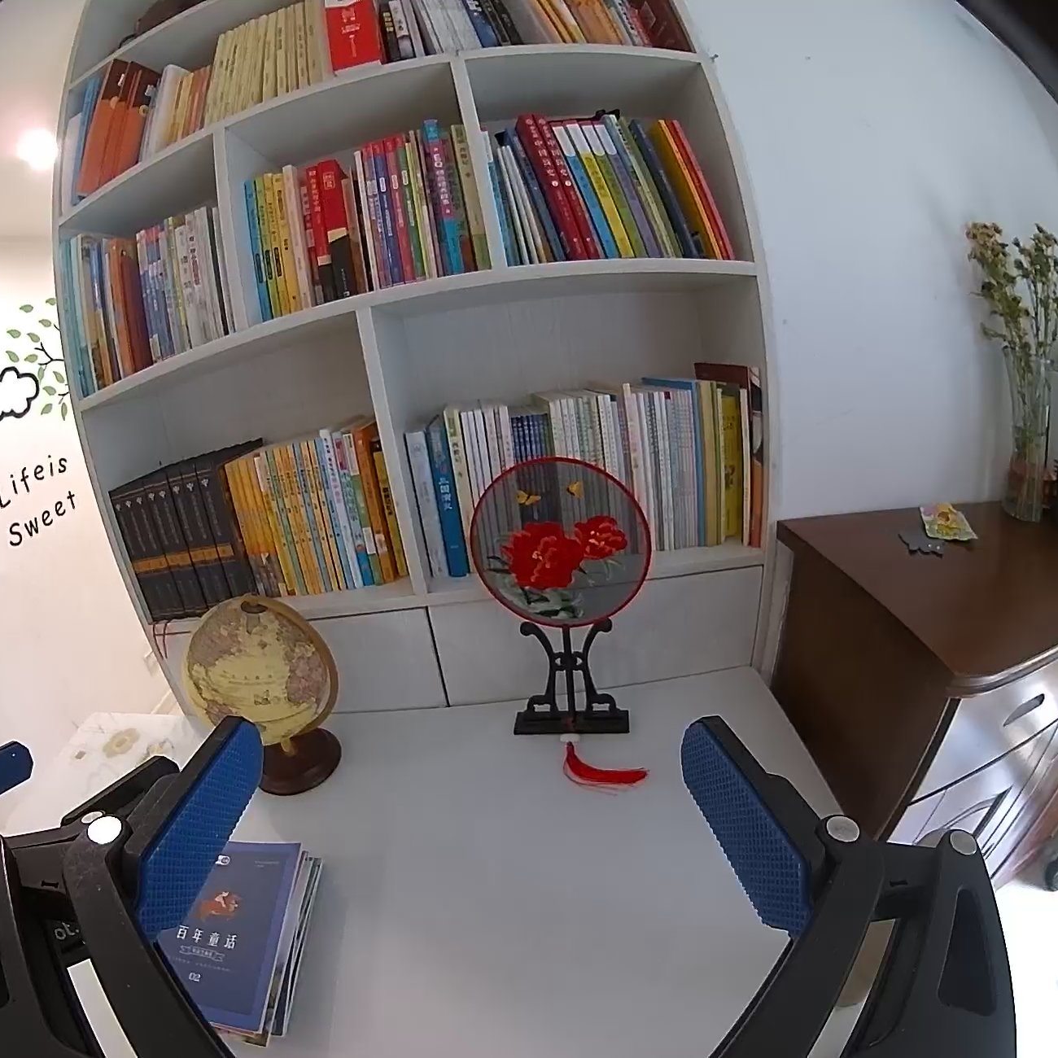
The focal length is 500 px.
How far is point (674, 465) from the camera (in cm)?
60.6
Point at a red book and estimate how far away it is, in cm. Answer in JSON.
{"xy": [586, 233], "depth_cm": 46.7}
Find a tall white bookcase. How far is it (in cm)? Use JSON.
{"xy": [504, 332], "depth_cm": 68.9}
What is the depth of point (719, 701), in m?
0.623
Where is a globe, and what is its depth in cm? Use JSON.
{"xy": [256, 662], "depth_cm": 50.5}
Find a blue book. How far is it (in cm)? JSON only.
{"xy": [437, 442], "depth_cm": 61.0}
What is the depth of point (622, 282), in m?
0.553
